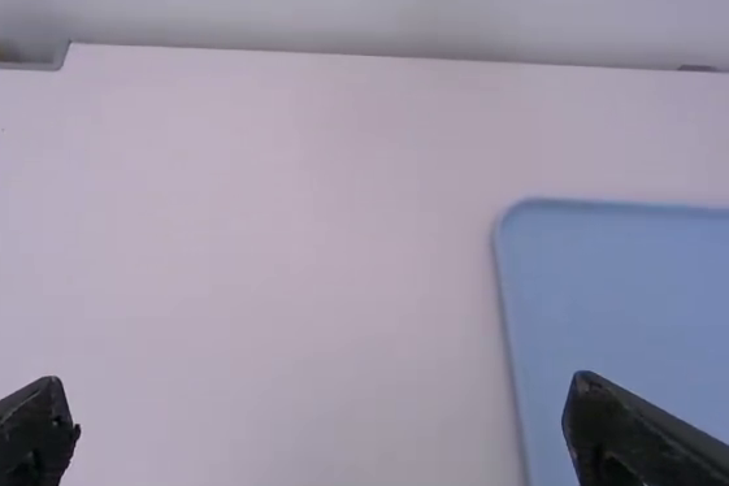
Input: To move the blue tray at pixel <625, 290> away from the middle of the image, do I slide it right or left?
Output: right
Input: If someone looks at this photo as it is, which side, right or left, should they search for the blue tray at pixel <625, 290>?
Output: right
